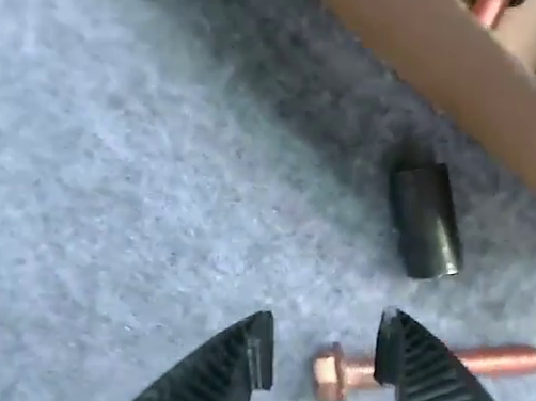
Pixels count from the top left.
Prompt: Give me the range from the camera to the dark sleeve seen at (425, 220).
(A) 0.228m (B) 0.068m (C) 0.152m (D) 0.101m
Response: C

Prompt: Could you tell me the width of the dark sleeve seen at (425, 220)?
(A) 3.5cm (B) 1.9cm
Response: B

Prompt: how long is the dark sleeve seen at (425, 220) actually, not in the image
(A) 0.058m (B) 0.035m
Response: B

